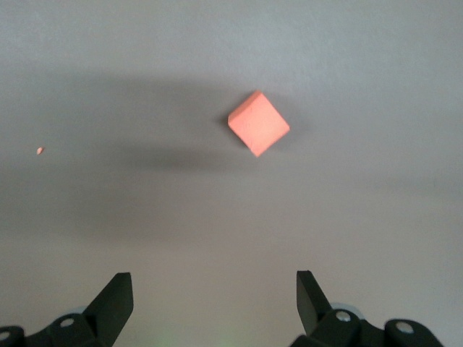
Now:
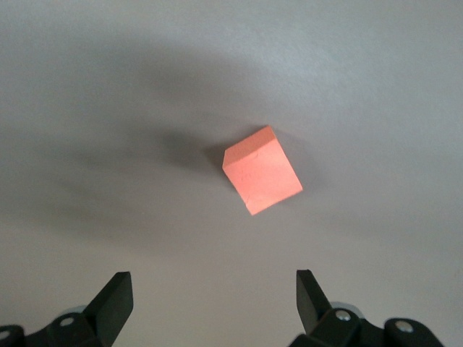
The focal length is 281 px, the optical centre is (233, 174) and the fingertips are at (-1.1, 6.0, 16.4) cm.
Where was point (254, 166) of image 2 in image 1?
[251, 118]
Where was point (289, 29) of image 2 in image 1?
[257, 15]
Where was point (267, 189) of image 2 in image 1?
[264, 133]
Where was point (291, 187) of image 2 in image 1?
[282, 129]
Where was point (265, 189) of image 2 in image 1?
[262, 133]
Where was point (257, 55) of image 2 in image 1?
[238, 38]
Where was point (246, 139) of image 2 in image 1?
[242, 103]
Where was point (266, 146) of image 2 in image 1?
[257, 102]
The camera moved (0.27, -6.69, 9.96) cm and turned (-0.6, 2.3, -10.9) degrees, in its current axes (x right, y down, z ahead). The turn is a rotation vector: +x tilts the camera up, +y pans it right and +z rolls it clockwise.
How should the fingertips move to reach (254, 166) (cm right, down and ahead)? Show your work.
In image 1: (251, 118)
Lens distortion: small
Corrected for the turn = (251, 118) rotated by (0.6, -2.3, 10.9) degrees = (250, 118)
Parallax in y = 118 − 166 = -48 px
Pixels from centre = 118 − 174 = -56 px
Depth = (focal length × move down − pixels from centre × move ahead) / parallax = (281 × (-6.69) − (-56) × 9.96) / (-48) = (-1879.89 − (-557.76)) / (-48) = -1322.13 / (-48) = 27.5 cm
Right of the camera = (x − centre x) × depth / focal length = (254 − 233) × 27.5 / 281 = 2.1 cm
Down from the camera = (y − centre y) × depth / focal length = (166 − 174) × 27.5 / 281 = -0.8 cm
From the fingertips = (right, down, depth) − fingertips = (2.1, -0.8, 27.5) − (-1.1, 6.0, 16.4) = (3.2, -6.8, 11.1) cm
Would closing now pinch that exact spot? no
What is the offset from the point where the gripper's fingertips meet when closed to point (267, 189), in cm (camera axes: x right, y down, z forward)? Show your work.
In image 1: (264, 133)
Lens distortion: small
Corrected for the turn = (264, 133) rotated by (0.6, -2.3, 10.9) degrees = (260, 136)
Parallax in y = 136 − 189 = -53 px
Pixels from centre = 136 − 174 = -38 px
Depth = (focal length × move down − pixels from centre × move ahead) / parallax = (281 × (-6.69) − (-38) × 9.96) / (-53) = (-1879.89 − (-378.48)) / (-53) = -1501.41 / (-53) = 28.3 cm
Right of the camera = (x − centre x) × depth / focal length = (267 − 233) × 28.3 / 281 = 3.4 cm
Down from the camera = (y − centre y) × depth / focal length = (189 − 174) × 28.3 / 281 = 1.5 cm
From the fingertips = (right, down, depth) − fingertips = (3.4, 1.5, 28.3) − (-1.1, 6.0, 16.4) = (4.5, -4.5, 11.9) cm
Would closing now pinch that exact spot? no
